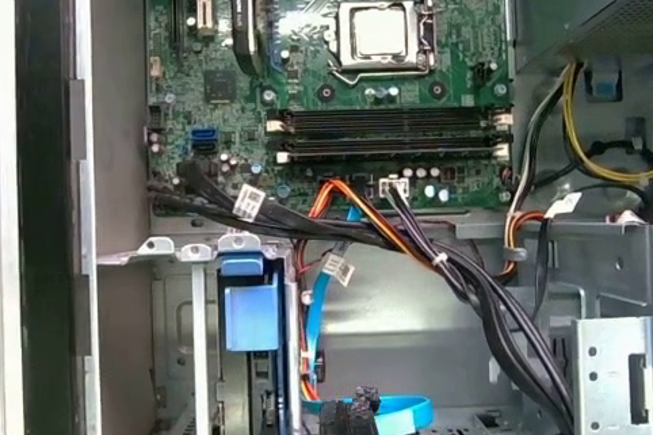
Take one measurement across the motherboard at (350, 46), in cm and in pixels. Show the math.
Physical size ≈ 24.3 cm
Endpoints: (148, 46), (506, 46)
Size in the image = 506 - 148 = 358 px
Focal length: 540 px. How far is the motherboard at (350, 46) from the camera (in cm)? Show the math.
Distance = focal length * physical size / size in the image = 540 * 24.3 / 358 = 36.7 cm
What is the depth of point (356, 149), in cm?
35.1
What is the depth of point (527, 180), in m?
0.35
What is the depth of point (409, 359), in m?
0.38
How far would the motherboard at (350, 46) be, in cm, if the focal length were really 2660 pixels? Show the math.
Distance = focal length * physical size / size in the image = 2660 * 24.3 / 358 = 180.6 cm
